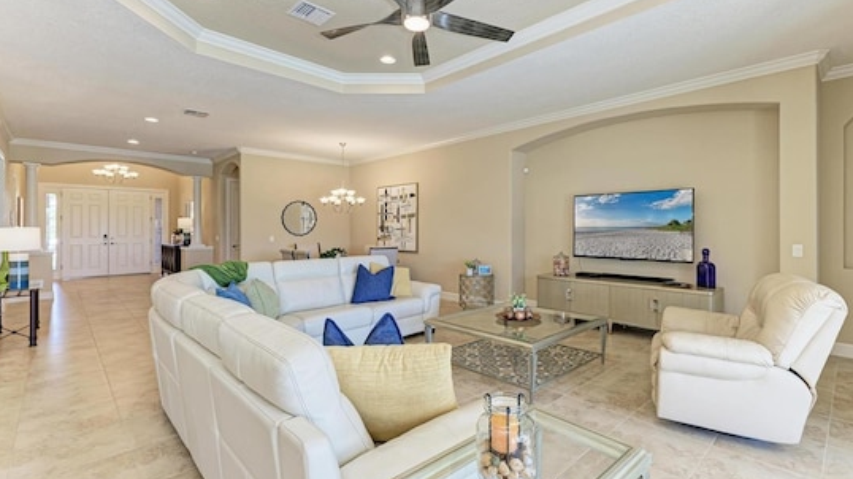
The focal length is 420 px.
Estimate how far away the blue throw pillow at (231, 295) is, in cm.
338.5
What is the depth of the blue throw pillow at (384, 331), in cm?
188.0
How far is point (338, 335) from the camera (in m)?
1.818
